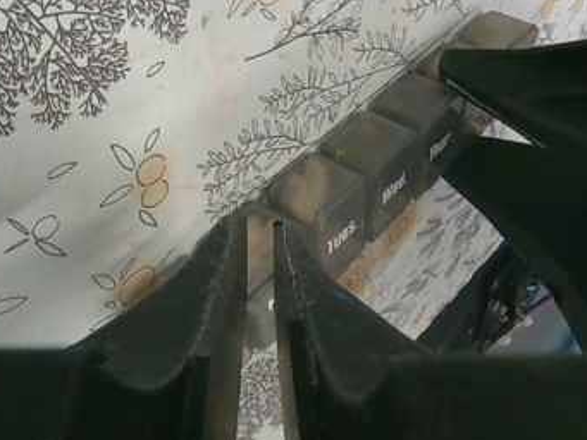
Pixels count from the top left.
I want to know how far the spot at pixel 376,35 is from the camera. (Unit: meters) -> 0.229 m.
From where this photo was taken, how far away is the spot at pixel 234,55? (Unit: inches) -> 7.1 in.
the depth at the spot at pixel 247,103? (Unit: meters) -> 0.193 m.
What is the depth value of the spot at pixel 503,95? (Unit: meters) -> 0.230 m.
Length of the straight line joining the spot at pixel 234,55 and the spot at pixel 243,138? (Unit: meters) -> 0.028 m.
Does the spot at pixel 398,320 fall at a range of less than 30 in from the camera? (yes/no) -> Yes.
